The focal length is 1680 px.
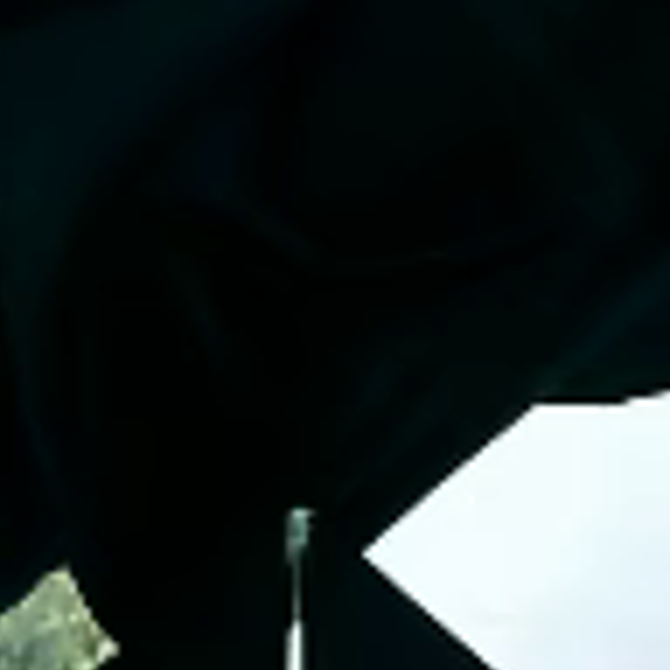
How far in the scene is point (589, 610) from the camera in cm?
43.4

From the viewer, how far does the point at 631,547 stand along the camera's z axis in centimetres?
43.2

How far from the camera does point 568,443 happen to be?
0.416 meters

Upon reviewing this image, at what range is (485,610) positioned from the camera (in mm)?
421

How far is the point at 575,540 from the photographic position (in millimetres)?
426

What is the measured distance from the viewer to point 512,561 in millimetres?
420
